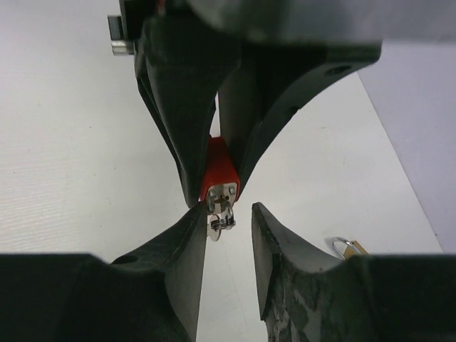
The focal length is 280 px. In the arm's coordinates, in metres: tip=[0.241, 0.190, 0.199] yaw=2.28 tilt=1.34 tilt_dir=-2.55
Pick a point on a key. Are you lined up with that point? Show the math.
Key: pixel (219, 223)
Going straight down, the gripper lands at: (229, 209)
Gap right in the picture: about -0.004 m
Gap up in the picture: about -0.007 m
Picture right, in the arm's axes = (cos(yaw), sin(yaw)) = (cos(2.28), sin(2.28)) = (-0.651, 0.759)
Picture up, in the arm's axes = (-sin(yaw), cos(yaw)) = (-0.759, -0.651)
Move = gap right * picture right + gap up * picture up = -0.004 * (-0.651, 0.759) + (-0.007) * (-0.759, -0.651) = (0.008, 0.002) m
Goal = tip + move = (0.241, 0.190) + (0.008, 0.002) = (0.249, 0.192) m
Distance to move = sqrt(0.008^2 + 0.002^2) = 0.008 m
Lined up (within 0.02 m)? 0.008 < 0.02, so yes
